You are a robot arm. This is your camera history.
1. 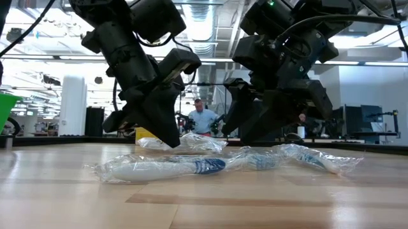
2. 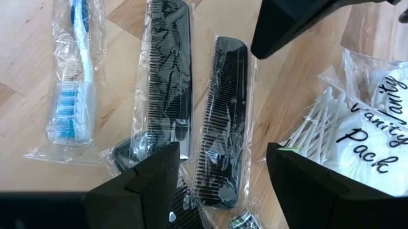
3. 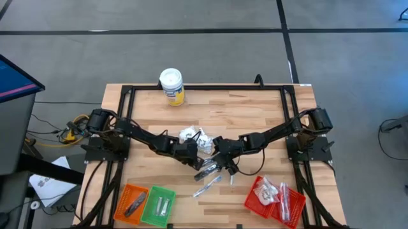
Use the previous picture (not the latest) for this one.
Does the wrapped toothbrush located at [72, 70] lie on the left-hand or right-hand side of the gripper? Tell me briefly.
The answer is left.
